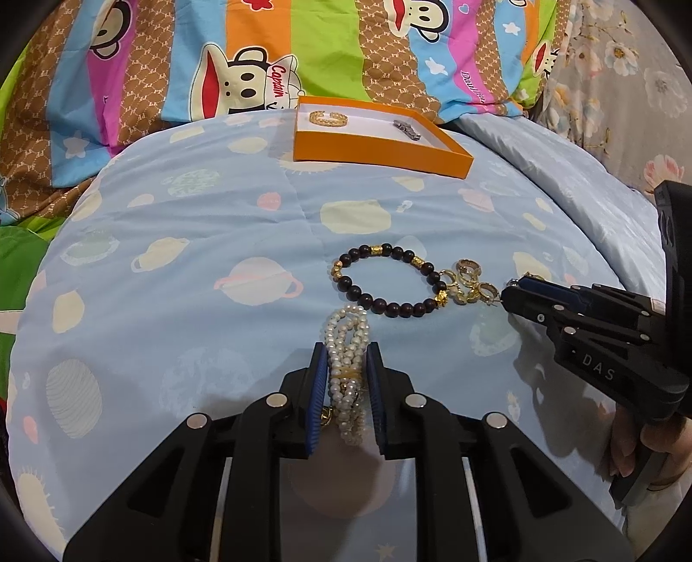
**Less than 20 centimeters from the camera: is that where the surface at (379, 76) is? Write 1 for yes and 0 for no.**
0

